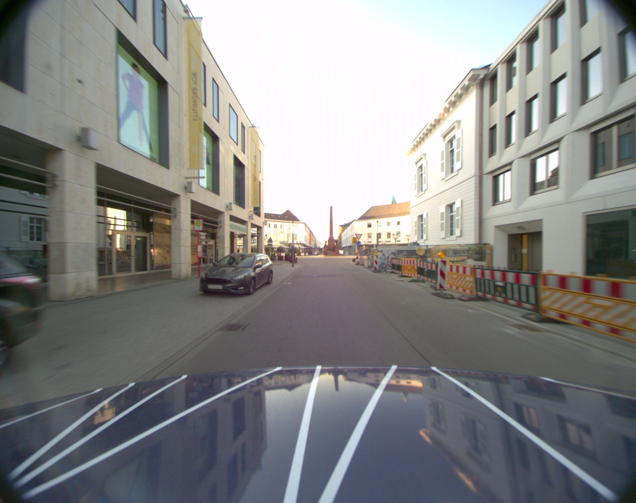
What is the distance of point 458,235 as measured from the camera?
16.7m

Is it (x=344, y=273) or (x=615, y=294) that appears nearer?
(x=615, y=294)

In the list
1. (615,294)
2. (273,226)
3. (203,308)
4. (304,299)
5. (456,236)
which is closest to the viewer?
(615,294)

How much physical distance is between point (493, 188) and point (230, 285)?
1653cm

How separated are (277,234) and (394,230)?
1495 inches

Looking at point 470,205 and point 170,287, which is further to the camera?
point 470,205

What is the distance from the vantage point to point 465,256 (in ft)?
47.8

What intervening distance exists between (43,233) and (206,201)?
26.4ft

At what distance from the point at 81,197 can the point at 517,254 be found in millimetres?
20392

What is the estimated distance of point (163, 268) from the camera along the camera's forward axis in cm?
1459

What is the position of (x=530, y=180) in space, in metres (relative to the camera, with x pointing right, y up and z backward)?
(11.08, 3.84, -11.74)

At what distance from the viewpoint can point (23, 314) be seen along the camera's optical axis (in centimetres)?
284

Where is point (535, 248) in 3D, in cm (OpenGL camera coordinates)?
(1219, 33, -1260)

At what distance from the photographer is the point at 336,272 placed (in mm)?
16747

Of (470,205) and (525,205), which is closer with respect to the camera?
(525,205)

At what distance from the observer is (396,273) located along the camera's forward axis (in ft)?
47.2

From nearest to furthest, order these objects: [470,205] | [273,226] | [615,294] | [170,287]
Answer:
[615,294] → [170,287] → [470,205] → [273,226]

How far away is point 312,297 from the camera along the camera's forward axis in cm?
833

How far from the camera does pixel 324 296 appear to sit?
842 centimetres

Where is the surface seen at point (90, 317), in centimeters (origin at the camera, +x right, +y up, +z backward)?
(-559, -153, -545)

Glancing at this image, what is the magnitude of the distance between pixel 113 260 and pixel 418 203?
25.2 meters

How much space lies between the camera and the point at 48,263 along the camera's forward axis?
6.14 m

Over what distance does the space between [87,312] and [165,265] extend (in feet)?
32.3
